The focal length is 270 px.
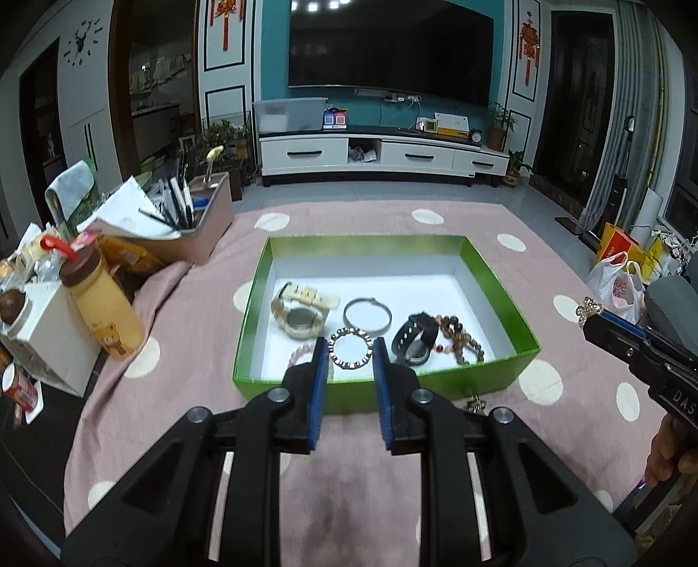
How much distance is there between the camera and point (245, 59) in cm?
135.5

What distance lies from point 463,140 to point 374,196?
0.978 meters

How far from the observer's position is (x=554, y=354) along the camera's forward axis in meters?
0.277

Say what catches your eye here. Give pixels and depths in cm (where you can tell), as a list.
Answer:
- green box (493, 282): 28.8 cm
- black watch (415, 338)
- TV cabinet (384, 155): 177.1 cm
- white box (48, 340)
- cream watch (299, 316): 30.2 cm
- gold-link bracelet (349, 349)

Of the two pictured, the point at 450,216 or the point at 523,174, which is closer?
the point at 450,216

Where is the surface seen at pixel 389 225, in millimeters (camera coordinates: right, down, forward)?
(79, -99, 513)

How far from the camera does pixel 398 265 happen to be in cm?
37.6

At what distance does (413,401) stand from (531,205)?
252.7 cm

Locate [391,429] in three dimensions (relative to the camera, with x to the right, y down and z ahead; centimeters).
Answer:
(1.2, 4.5, 6.9)

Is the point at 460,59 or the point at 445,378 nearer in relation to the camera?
the point at 445,378

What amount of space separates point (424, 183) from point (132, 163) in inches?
105.61

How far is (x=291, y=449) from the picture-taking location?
6.6 centimetres

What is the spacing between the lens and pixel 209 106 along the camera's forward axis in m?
1.524

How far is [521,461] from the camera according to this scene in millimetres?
45

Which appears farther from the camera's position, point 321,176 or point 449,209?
point 321,176

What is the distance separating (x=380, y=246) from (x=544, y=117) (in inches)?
116.95

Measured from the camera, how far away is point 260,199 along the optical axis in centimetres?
163.9

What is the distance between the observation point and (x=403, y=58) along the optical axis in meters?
1.501
